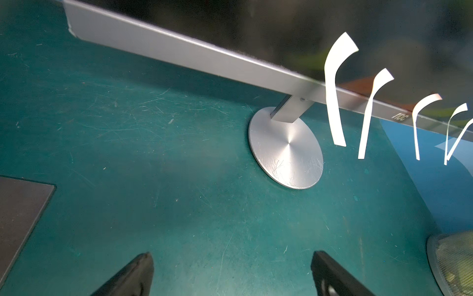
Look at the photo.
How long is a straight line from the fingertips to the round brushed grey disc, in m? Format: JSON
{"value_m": 0.290}

